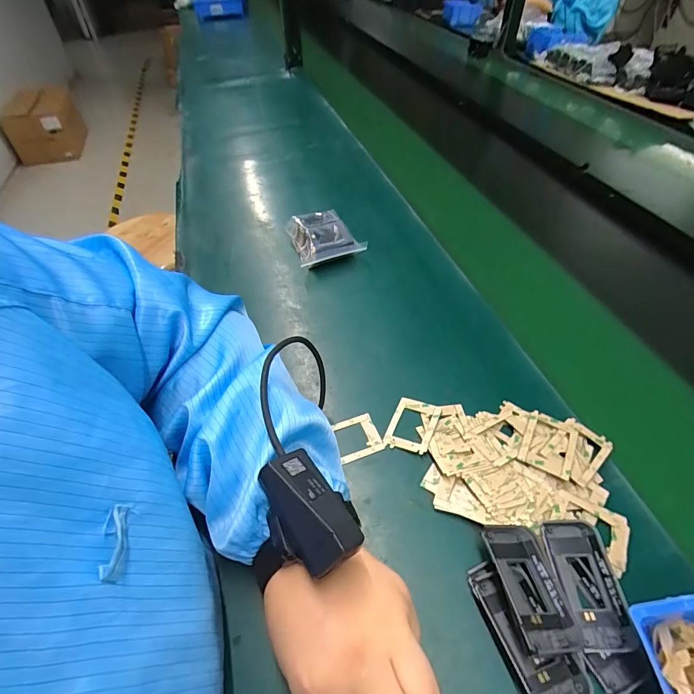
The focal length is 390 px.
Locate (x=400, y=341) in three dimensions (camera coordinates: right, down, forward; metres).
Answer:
(0.058, -0.006, 0.429)

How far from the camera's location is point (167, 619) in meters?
0.197

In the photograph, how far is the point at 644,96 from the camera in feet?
2.780

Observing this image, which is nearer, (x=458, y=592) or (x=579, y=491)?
(x=458, y=592)

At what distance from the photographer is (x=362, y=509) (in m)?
0.319

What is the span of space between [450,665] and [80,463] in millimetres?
250

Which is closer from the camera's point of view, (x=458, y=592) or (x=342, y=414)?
(x=458, y=592)

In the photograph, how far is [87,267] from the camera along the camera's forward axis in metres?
0.258

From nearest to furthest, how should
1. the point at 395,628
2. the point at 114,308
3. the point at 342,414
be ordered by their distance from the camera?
the point at 395,628 < the point at 114,308 < the point at 342,414

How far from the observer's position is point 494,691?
9.50 inches

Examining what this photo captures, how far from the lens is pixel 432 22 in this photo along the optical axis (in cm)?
130.4

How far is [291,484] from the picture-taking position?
23.1 cm

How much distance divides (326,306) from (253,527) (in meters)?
0.290

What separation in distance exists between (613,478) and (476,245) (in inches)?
14.91

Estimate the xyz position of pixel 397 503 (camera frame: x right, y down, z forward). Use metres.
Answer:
(0.041, 0.127, 0.320)

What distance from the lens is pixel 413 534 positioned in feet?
0.994

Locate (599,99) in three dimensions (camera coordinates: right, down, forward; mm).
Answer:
(587, -575, 914)

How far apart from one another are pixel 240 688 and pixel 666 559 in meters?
0.305

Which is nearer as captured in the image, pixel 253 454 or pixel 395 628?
pixel 395 628

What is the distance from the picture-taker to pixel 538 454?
32.4 centimetres

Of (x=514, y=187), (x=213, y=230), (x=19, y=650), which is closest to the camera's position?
(x=19, y=650)

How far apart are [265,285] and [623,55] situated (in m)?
1.026

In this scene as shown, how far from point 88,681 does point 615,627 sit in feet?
0.957
